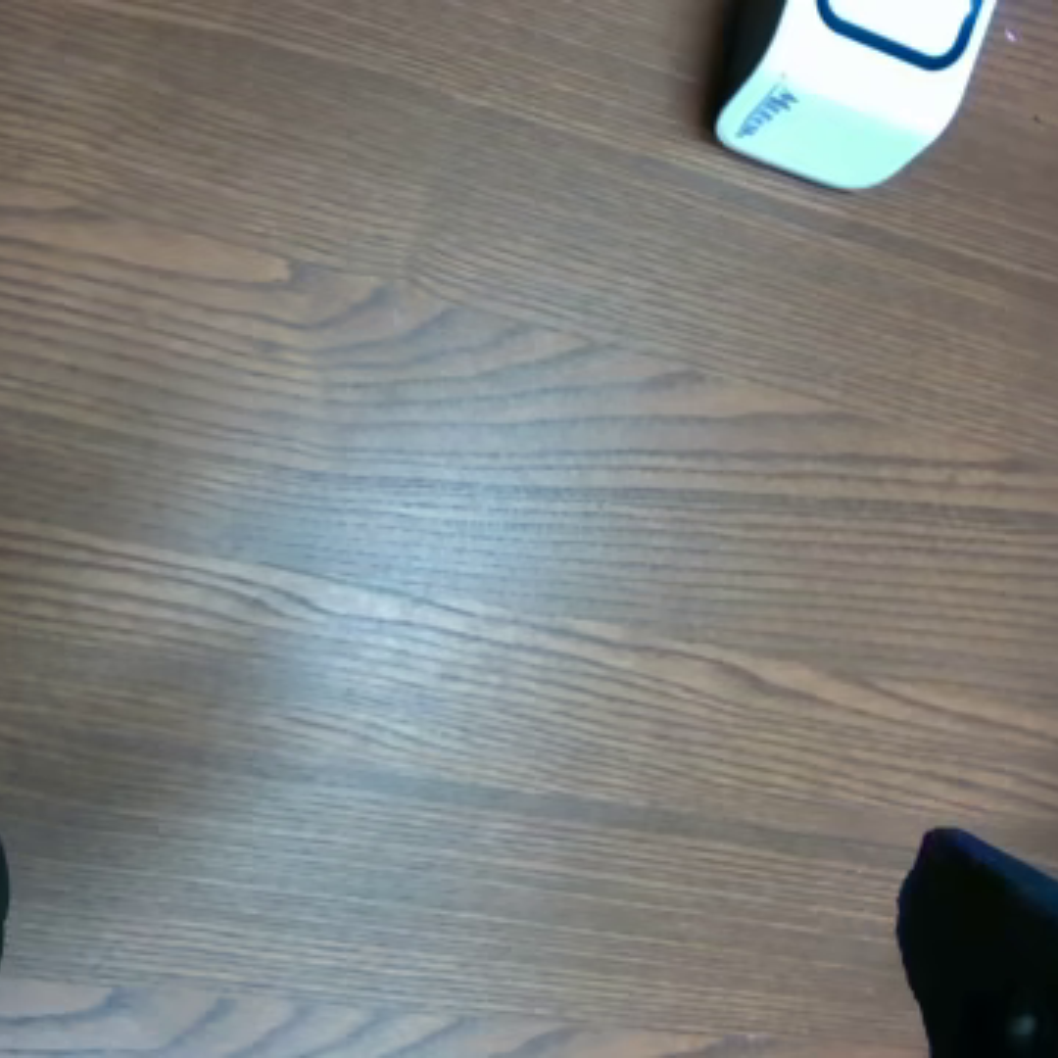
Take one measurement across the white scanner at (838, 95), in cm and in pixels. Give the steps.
Real size ≈ 9.4 cm
Edge pixels: (730, 95), (962, 95)
Size in the image = 962 − 730 = 232 px
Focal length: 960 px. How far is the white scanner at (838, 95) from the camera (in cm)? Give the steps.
Distance from the camera = focal length × real size ÷ size in the image = 960 × 9.4 ÷ 232 = 38.9 cm
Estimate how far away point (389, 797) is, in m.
0.377
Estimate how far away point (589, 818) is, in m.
0.397
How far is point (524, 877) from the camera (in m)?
0.389
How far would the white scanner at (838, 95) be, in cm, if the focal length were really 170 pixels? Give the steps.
Distance from the camera = focal length × real size ÷ size in the image = 170 × 9.4 ÷ 232 = 6.9 cm
